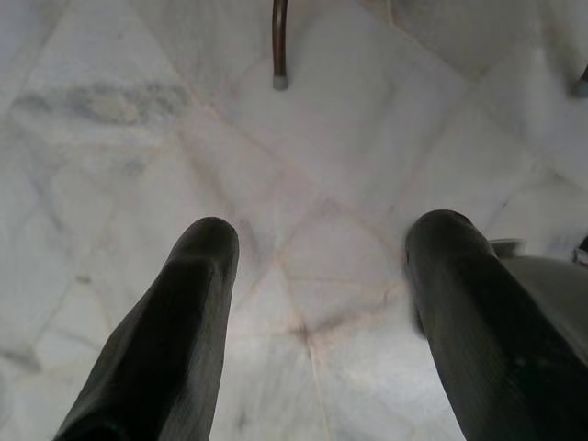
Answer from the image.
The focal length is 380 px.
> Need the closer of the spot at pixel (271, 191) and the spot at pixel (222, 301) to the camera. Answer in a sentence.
The spot at pixel (222, 301) is the nearer one.
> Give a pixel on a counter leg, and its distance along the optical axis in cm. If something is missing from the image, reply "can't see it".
(277, 45), 56 centimetres
